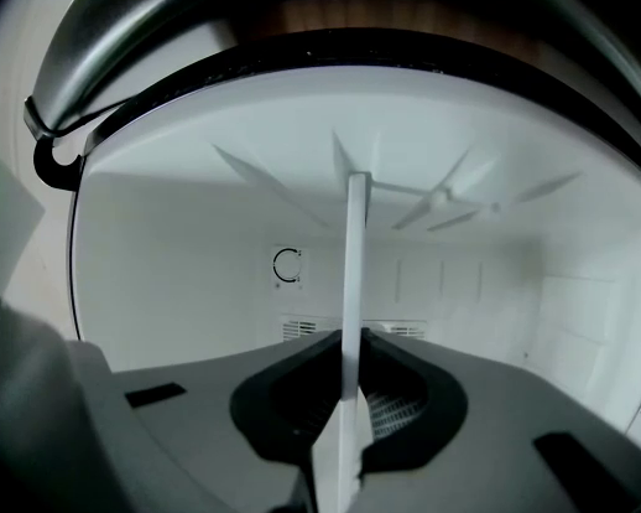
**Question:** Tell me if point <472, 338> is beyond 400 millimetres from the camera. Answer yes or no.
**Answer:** No

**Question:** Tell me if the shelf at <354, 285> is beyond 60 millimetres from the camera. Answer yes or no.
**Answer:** Yes

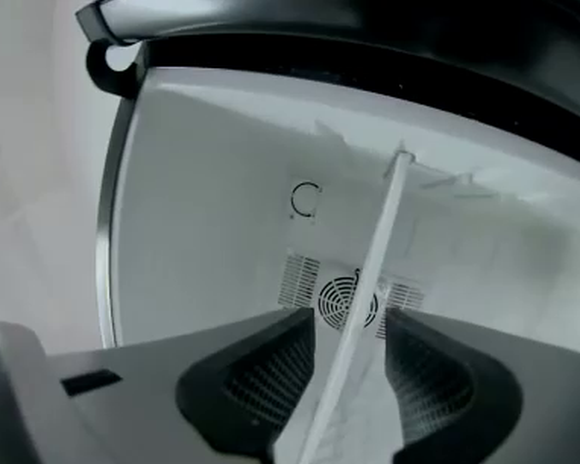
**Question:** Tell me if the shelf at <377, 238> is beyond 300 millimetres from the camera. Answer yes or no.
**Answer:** No

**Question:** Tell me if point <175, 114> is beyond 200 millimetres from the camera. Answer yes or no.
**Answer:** No

